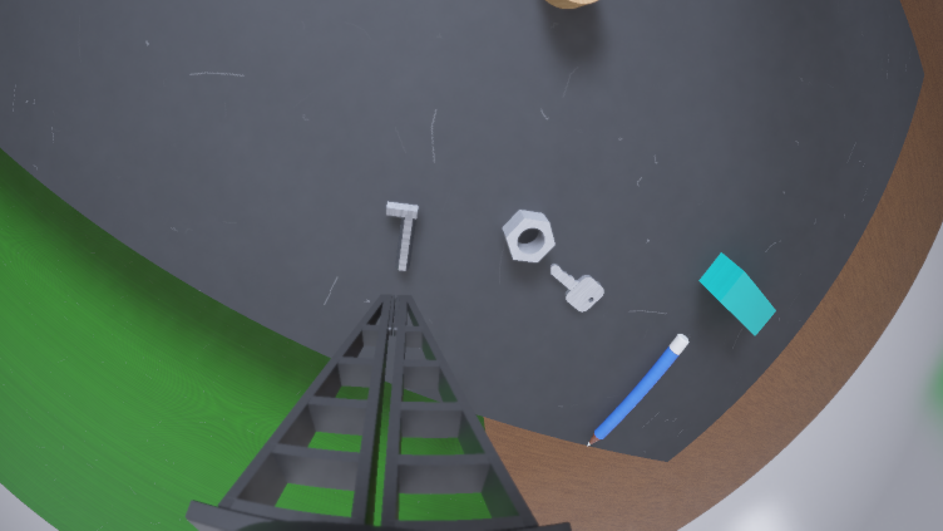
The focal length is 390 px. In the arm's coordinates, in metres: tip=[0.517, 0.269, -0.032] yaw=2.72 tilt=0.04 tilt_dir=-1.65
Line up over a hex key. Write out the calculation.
Hex key: at (404, 232)
Spot straight below the gripper: (403, 241)
Error right in the picture ~ 0.001 m
Error up in the picture ~ 0.006 m
Picture right, in the arm's axes = (cos(yaw), sin(yaw)) = (cos(2.72), sin(2.72)) = (-0.912, 0.409)
Picture up, in the arm's axes = (-sin(yaw), cos(yaw)) = (-0.409, -0.912)
Move = error right * picture right + error up * picture up = 0.001 * (-0.912, 0.409) + 0.006 * (-0.409, -0.912) = (-0.003, -0.005) m
Goal = tip + move = (0.517, 0.269) + (-0.003, -0.005) = (0.514, 0.264) m
Length of the move = sqrt((-0.003)**2 + (-0.005)**2) = 0.006 m
Lined up already (within 0.02 m)? 0.006 < 0.02, so yes
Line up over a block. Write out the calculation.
Block: at (737, 293)
Spot straight below the gripper: (403, 241)
Error right in the picture ~ 0.236 m
Error up in the picture ~ -0.026 m
Picture right, in the arm's axes = (cos(yaw), sin(yaw)) = (cos(2.72), sin(2.72)) = (-0.912, 0.409)
Picture up, in the arm's axes = (-sin(yaw), cos(yaw)) = (-0.409, -0.912)
Move = error right * picture right + error up * picture up = 0.236 * (-0.912, 0.409) + (-0.026) * (-0.409, -0.912) = (-0.205, 0.120) m
Goal = tip + move = (0.517, 0.269) + (-0.205, 0.120) = (0.312, 0.389) m
Length of the move = sqrt((-0.205)**2 + 0.120**2) = 0.238 m
Lined up already (within 0.02 m)? 0.238 >= 0.02, so no
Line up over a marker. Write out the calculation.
Marker: at (641, 388)
Spot straight below the gripper: (403, 241)
Error right in the picture ~ 0.198 m
Error up in the picture ~ -0.133 m
Picture right, in the arm's axes = (cos(yaw), sin(yaw)) = (cos(2.72), sin(2.72)) = (-0.912, 0.409)
Picture up, in the arm's axes = (-sin(yaw), cos(yaw)) = (-0.409, -0.912)
Move = error right * picture right + error up * picture up = 0.198 * (-0.912, 0.409) + (-0.133) * (-0.409, -0.912) = (-0.126, 0.202) m
Goal = tip + move = (0.517, 0.269) + (-0.126, 0.202) = (0.391, 0.471) m
Length of the move = sqrt((-0.126)**2 + 0.202**2) = 0.238 m
Lined up already (within 0.02 m)? 0.238 >= 0.02, so no
